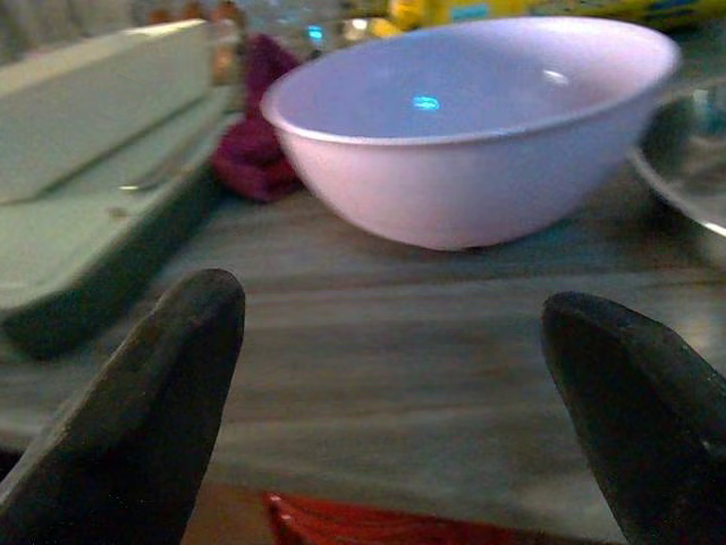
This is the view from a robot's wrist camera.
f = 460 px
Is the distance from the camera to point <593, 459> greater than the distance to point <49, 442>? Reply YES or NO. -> YES
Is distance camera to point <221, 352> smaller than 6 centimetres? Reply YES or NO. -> NO
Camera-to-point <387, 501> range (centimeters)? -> roughly 11.5 centimetres
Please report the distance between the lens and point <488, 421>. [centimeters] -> roughly 12.2 centimetres
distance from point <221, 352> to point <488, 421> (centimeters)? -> roughly 7.5 centimetres
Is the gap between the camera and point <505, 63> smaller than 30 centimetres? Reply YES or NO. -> YES
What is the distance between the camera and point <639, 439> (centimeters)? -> roughly 6.8 centimetres
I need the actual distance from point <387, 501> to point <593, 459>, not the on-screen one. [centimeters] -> roughly 5.4 centimetres
